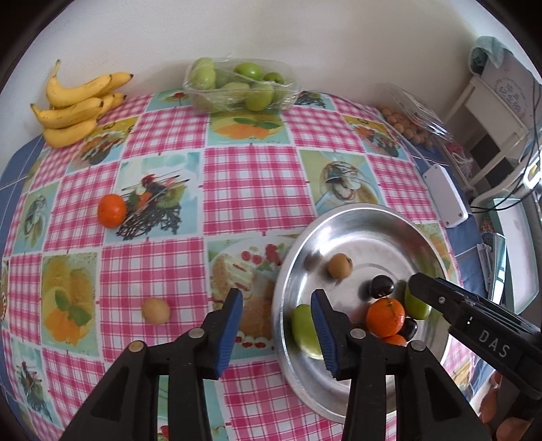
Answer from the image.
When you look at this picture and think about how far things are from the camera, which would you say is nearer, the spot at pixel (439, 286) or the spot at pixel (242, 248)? the spot at pixel (439, 286)
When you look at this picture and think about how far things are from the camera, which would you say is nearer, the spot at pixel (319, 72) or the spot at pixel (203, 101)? the spot at pixel (203, 101)
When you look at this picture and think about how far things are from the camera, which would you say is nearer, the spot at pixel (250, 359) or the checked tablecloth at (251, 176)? the spot at pixel (250, 359)
